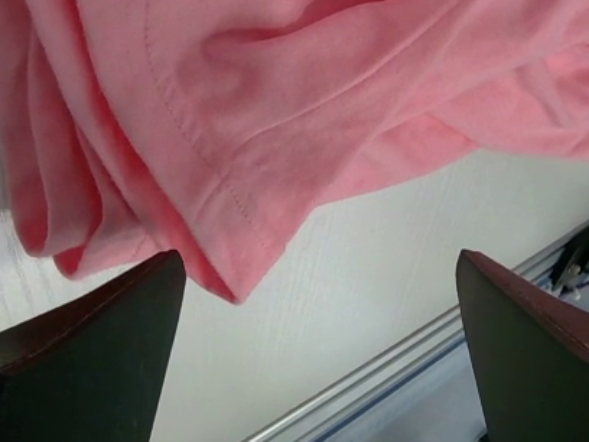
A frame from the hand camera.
Point (x=306, y=172) lies at roughly 17.0 centimetres from the camera.
Seen from the camera, point (x=481, y=159) lies at a depth of 30.1 centimetres.
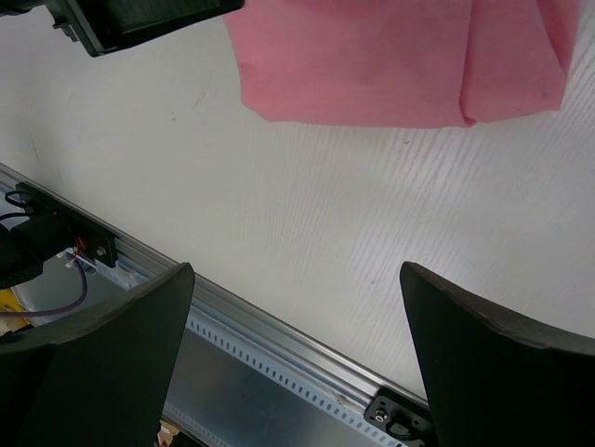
Point (x=460, y=414) lies at roughly 9.6 centimetres from the camera.
Seen from the camera, point (x=346, y=285) lies at a depth of 35.2 centimetres.
